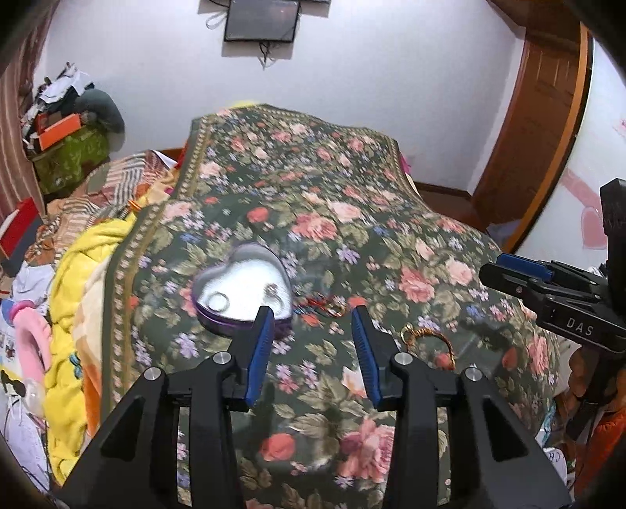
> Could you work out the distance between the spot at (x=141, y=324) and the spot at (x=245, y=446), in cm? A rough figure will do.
15 cm
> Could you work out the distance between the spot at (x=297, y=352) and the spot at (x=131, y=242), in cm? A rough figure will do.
26 cm
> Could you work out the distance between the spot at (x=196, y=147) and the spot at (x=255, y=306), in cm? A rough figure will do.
53 cm
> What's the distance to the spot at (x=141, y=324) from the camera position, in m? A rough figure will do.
0.19 m
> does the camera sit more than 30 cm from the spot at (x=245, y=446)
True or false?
false
